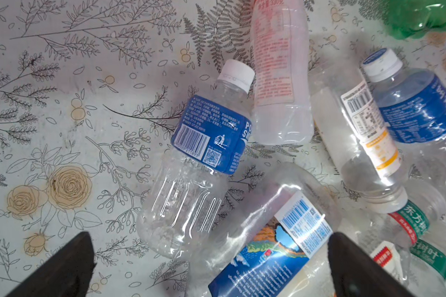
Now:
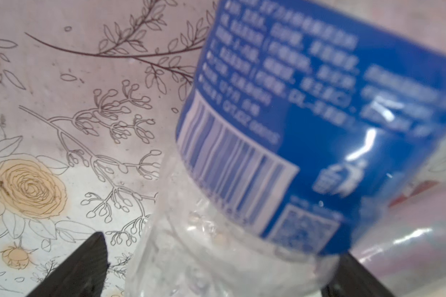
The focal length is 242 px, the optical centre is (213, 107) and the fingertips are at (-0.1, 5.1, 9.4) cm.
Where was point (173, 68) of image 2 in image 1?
[162, 125]
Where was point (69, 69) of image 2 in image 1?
[116, 121]
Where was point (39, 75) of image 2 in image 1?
[101, 122]
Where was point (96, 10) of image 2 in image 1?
[136, 99]
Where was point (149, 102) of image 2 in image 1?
[149, 139]
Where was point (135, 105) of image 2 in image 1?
[142, 140]
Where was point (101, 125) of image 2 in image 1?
[123, 149]
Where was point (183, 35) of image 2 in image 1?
[169, 112]
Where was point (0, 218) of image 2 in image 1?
[40, 208]
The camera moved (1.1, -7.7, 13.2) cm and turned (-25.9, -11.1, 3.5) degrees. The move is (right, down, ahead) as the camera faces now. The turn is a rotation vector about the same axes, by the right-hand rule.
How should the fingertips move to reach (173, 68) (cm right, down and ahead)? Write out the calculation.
Same point in image 1: (162, 125)
Lens distortion: small, but non-square pixels can throw off triangulation
Estimated depth: about 10.4 cm
Right of the camera = (x - centre x) * depth / focal length = (173 - 213) * 10.4 / 242 = -1.7 cm
Down from the camera = (y - centre y) * depth / focal length = (68 - 107) * 10.4 / 242 = -1.7 cm
From the fingertips = (right, down, depth) - fingertips = (-1.7, -1.7, 10.4) - (-0.1, 5.1, 9.4) = (-1.6, -6.8, 1.0) cm
Between the fingers? no
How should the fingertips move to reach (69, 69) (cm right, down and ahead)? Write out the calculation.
Same point in image 1: (116, 121)
Lens distortion: small
With the camera's turn undone = (116, 121) rotated by (25.9, 11.1, -3.5) degrees = (160, 13)
Parallax in x = 160 - 69 = 91 px
Pixels from centre = 160 - 213 = -53 px
Depth = (focal length * move right - pixels from centre * move ahead) / parallax = (242 * 1.1 - (-53) * 13.2) / 91 = (266.2 - (-699.6)) / 91 = 965.8 / 91 = 10.6 cm
Right of the camera = (x - centre x) * depth / focal length = (69 - 213) * 10.6 / 242 = -6.3 cm
Down from the camera = (y - centre y) * depth / focal length = (69 - 107) * 10.6 / 242 = -1.7 cm
From the fingertips = (right, down, depth) - fingertips = (-6.3, -1.7, 10.6) - (-0.1, 5.1, 9.4) = (-6.2, -6.8, 1.2) cm
Between the fingers? no
